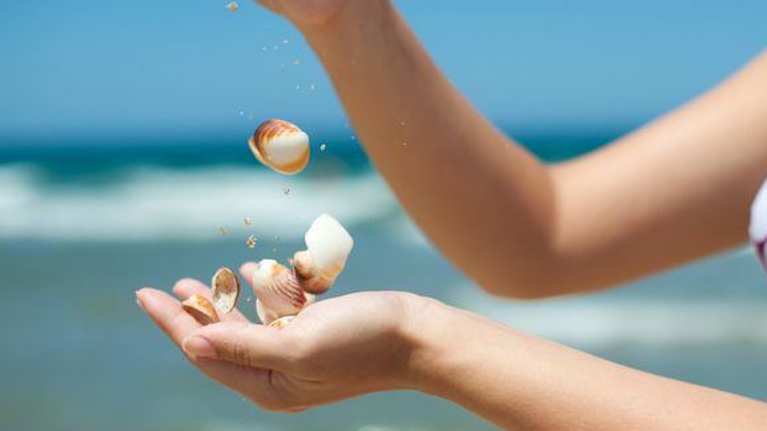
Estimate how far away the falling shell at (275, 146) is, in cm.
108.4
